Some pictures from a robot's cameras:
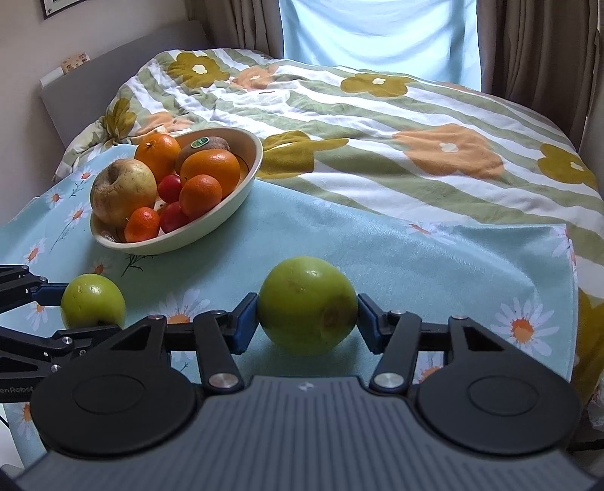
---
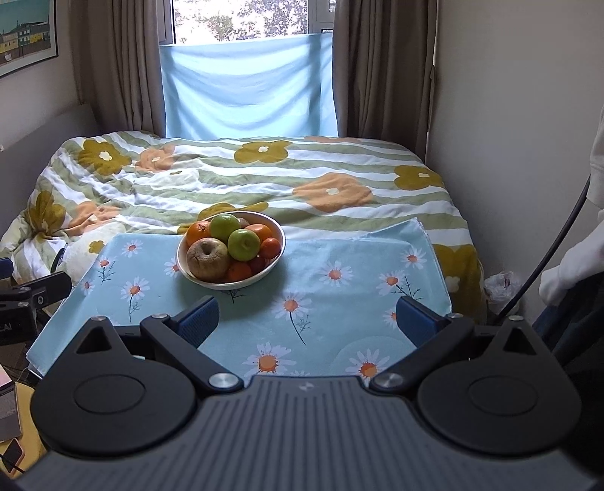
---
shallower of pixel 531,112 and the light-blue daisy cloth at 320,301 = light-blue daisy cloth at 320,301
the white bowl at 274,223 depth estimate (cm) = 53.0
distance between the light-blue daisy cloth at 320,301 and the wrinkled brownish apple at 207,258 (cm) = 18.9
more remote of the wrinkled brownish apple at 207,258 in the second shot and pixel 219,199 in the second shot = pixel 219,199 in the second shot
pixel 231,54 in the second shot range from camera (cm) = 140.7
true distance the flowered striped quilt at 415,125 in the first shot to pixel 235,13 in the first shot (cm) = 132.5
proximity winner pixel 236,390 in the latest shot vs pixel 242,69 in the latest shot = pixel 236,390 in the latest shot
